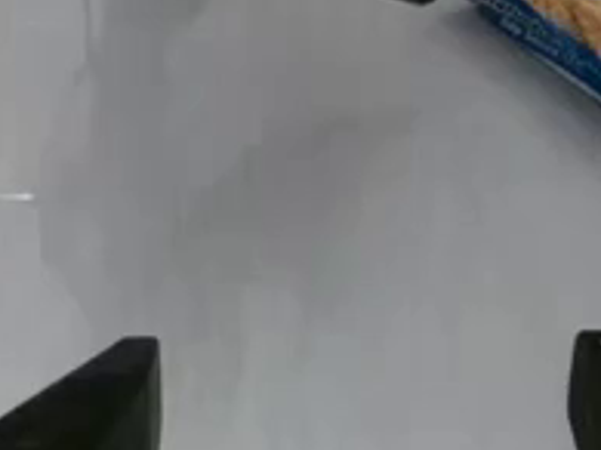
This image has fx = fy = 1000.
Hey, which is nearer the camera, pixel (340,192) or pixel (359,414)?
pixel (359,414)
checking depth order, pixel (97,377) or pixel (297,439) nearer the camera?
pixel (97,377)
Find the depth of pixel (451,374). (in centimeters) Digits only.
38.8
